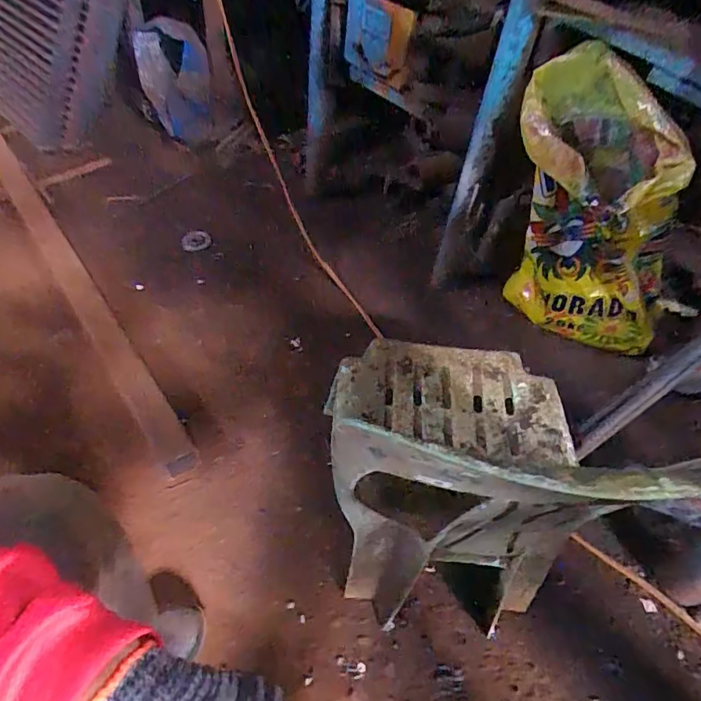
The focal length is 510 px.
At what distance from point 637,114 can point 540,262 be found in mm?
305

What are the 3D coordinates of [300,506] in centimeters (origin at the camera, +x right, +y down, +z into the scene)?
(-8.9, 28.0, 89.9)

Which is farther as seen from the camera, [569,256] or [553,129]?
[569,256]

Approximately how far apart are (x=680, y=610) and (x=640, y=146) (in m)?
0.808

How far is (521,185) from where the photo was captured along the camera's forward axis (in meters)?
1.197

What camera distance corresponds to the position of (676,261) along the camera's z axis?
1.258m

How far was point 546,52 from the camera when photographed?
3.441 feet

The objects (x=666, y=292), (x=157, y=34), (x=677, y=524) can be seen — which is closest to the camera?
(x=677, y=524)

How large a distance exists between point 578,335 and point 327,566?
78.5 cm

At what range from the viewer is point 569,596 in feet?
2.676

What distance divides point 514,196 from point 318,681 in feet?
3.499

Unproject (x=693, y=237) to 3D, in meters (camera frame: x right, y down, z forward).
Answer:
(0.819, -0.268, 1.216)

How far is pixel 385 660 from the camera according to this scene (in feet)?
2.415

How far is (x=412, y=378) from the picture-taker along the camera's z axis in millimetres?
876

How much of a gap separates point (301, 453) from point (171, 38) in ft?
4.113

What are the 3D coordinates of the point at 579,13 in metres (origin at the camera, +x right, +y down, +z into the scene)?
(0.426, -0.627, 0.959)

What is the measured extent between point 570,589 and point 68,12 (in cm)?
179.0

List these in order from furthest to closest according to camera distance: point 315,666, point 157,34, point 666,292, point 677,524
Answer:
point 157,34 → point 666,292 → point 677,524 → point 315,666

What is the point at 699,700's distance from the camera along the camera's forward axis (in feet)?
2.425

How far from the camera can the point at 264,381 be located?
1.064 m

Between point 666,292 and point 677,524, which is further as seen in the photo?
point 666,292

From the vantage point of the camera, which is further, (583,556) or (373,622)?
(583,556)

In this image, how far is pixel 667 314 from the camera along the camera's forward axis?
1327 mm
